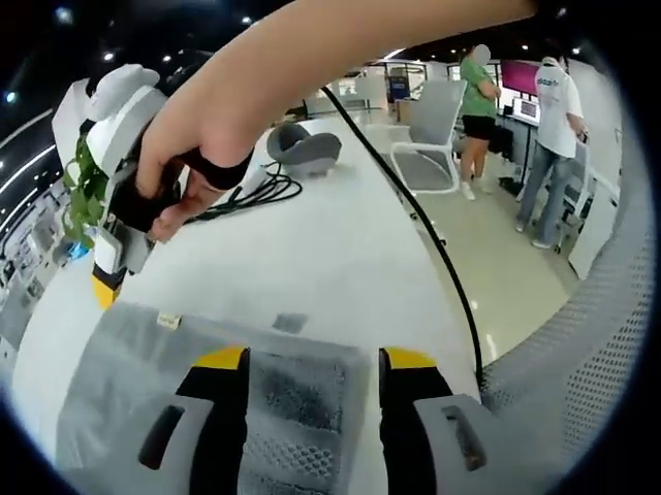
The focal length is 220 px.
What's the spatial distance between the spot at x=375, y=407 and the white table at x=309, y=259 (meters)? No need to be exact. around 0.15 m
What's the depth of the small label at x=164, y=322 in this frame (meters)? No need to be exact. around 0.17 m
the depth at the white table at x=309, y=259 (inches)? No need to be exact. around 9 in
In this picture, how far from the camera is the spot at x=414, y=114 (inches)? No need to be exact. around 45 in
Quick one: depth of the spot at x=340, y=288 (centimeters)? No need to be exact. around 18 cm
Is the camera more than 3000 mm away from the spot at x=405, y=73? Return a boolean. true
